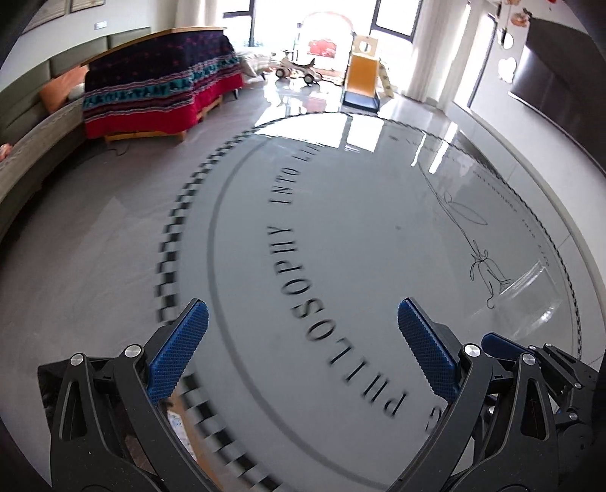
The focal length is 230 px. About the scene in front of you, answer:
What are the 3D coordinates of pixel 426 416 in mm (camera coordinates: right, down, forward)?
(100, 142, 132)

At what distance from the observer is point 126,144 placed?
1.104 m

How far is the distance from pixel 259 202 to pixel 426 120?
2.775 metres

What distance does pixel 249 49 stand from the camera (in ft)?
5.203

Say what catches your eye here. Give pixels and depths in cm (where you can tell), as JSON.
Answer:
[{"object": "jar", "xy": [530, 287]}, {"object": "yellow slide", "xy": [363, 76], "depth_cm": 202.9}, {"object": "red patterned blanket", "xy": [159, 98], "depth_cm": 87.4}, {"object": "long sofa", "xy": [33, 139]}, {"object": "black bin bag", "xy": [47, 390]}, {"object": "round glass table", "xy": [340, 227]}]

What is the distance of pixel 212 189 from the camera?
0.266 m

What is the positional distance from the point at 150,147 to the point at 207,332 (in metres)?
1.419

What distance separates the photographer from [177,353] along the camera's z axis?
75 millimetres

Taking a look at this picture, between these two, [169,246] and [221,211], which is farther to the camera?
[221,211]

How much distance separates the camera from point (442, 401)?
14.0cm

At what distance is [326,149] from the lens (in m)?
0.368

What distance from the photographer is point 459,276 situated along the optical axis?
23.0cm

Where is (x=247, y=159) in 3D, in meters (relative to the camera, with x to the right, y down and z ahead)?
(-0.082, -0.120, 0.317)

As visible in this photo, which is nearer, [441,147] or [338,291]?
[338,291]

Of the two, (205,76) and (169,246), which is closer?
(169,246)

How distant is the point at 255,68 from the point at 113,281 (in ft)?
6.528

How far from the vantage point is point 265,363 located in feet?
0.502

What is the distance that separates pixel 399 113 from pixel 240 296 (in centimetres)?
262.3
